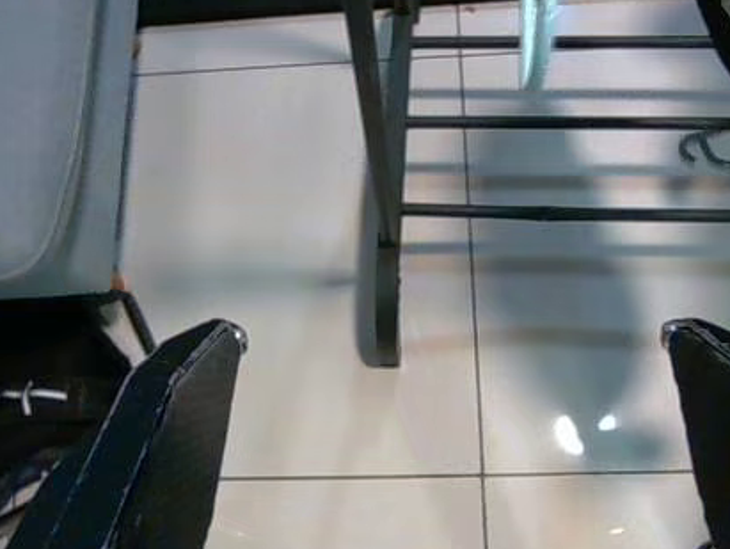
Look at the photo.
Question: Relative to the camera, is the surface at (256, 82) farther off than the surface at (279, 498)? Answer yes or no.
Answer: yes

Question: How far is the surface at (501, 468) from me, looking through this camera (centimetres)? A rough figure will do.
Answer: 81 centimeters

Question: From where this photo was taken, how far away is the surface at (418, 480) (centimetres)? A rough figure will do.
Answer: 82 centimeters

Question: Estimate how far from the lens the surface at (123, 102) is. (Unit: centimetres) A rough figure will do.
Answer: 76 centimeters

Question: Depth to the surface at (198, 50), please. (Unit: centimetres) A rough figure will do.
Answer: 104 centimeters

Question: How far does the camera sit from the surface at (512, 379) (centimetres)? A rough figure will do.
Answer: 84 centimeters

